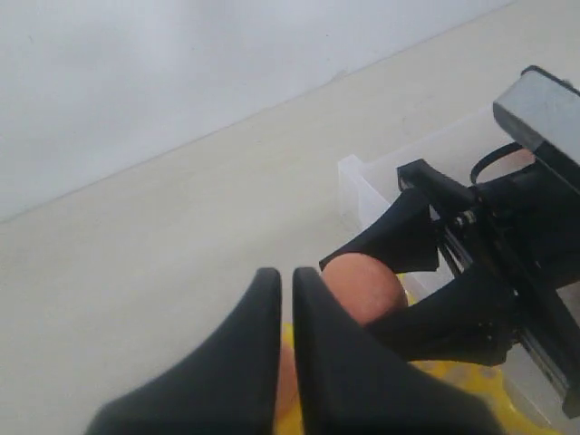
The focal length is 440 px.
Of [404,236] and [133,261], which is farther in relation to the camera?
[133,261]

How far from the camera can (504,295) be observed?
175mm

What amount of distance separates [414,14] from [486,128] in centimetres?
22.6

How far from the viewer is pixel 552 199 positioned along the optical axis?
0.189 metres

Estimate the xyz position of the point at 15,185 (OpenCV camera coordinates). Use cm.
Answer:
(-30.2, -1.3, 49.9)

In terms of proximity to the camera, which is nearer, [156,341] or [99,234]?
[156,341]

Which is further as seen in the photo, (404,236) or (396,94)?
(396,94)

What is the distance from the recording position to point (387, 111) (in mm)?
535

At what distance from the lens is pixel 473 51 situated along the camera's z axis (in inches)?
23.26

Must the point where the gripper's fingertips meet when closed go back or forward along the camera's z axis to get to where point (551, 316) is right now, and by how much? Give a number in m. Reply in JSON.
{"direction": "forward", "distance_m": 0.048}

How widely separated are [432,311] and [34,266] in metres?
0.428

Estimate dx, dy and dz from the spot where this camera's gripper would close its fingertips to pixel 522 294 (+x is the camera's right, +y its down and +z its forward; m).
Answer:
(0.091, 0.007, 0.059)

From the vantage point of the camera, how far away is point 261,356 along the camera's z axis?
7.2 centimetres

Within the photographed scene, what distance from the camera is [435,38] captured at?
62.7 cm

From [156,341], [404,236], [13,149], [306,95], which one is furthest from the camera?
[306,95]

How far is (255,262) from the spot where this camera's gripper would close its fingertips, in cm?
30.0

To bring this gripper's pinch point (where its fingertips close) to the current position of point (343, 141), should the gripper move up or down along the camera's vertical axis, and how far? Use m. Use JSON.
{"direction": "up", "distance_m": 0.095}

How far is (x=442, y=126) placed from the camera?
0.501 metres

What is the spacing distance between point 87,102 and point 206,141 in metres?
0.139

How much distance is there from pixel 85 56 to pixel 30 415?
0.325 metres

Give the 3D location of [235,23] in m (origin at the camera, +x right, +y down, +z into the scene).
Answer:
(-0.058, -0.190, 0.489)

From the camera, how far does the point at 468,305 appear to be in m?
0.174

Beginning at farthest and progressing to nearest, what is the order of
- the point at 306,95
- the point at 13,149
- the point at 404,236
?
the point at 306,95, the point at 13,149, the point at 404,236

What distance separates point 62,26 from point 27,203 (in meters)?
0.213

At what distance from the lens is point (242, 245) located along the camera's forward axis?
43.3cm

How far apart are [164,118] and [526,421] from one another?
447 millimetres

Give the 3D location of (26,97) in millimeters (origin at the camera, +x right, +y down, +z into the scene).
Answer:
(-259, -99, 447)
